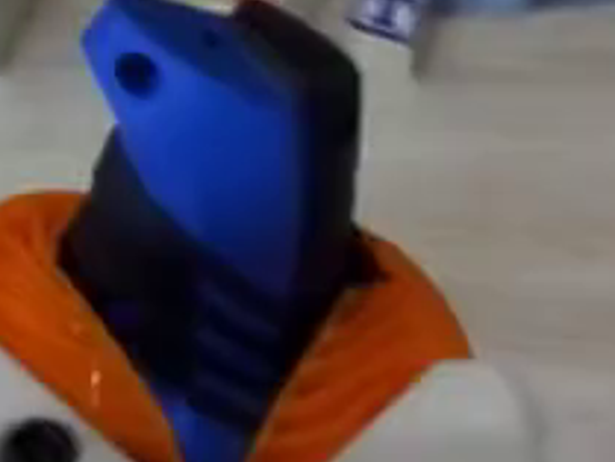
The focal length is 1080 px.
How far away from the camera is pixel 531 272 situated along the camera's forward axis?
455 millimetres

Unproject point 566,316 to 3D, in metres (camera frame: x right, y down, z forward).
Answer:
(0.102, 0.034, 0.446)

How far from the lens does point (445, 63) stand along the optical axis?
0.50 meters

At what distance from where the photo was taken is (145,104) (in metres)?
0.17

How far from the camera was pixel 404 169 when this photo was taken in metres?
0.48

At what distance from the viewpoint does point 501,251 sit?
1.508 feet

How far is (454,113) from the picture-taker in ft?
1.60

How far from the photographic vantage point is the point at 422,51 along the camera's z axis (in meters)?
0.49

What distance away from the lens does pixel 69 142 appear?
49.5 cm

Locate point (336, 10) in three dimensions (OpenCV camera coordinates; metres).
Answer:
(0.014, -0.106, 0.514)

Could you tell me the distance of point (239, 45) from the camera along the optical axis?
170mm
